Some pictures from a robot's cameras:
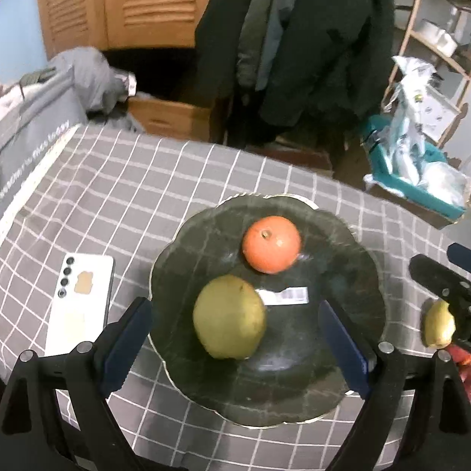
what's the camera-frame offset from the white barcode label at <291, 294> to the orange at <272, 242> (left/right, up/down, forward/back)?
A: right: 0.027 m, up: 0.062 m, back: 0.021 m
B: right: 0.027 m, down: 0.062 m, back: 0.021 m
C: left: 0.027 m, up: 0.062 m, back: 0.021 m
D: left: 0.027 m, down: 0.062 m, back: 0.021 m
C
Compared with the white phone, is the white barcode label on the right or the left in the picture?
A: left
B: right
B
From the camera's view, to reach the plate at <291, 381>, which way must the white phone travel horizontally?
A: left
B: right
B
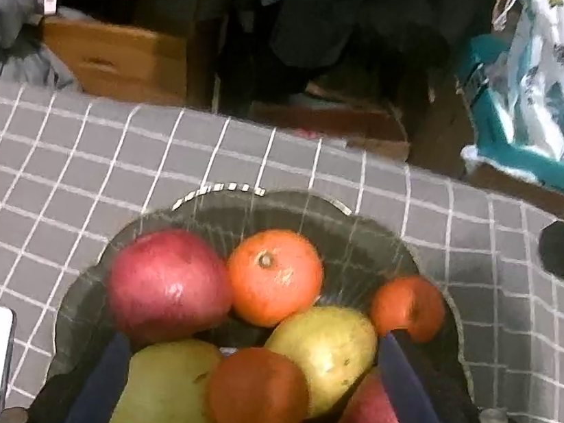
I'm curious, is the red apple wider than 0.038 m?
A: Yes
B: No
A
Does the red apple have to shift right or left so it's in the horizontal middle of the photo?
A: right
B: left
A
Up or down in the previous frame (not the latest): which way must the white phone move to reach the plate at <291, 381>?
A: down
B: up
A
